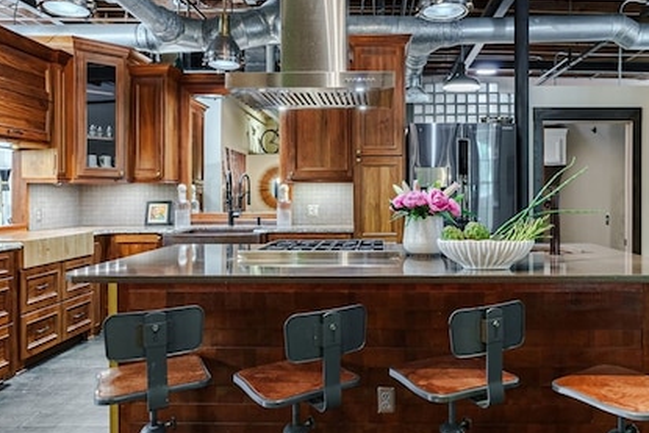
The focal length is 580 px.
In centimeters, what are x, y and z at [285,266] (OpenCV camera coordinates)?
(-17, 22, 265)

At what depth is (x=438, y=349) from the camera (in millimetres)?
2606

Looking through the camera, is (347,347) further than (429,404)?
No

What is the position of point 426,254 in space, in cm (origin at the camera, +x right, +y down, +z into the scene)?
(53, 19, 298)

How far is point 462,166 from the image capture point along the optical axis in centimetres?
518

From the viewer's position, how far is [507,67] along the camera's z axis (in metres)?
7.98

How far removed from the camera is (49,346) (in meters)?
4.55

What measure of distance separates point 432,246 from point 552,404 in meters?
0.91

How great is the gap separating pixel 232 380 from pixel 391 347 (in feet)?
2.39

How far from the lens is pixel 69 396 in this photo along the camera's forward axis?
3.76 m

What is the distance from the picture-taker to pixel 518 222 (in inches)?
105

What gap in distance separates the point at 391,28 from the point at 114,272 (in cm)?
353

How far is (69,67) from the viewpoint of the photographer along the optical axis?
524 cm

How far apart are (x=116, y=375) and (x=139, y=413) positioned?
412 millimetres

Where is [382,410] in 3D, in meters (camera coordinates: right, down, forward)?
(0.26, 0.87, 2.66)

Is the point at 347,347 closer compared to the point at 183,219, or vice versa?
the point at 347,347

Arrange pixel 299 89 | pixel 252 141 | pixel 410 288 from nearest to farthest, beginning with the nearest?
pixel 410 288
pixel 299 89
pixel 252 141

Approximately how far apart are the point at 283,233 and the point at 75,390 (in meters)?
2.22

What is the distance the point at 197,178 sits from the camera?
6.60 meters

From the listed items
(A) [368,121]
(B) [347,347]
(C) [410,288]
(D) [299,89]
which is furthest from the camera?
(A) [368,121]

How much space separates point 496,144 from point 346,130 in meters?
1.39

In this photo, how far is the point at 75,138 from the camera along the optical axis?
17.4 ft

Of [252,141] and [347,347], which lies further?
[252,141]
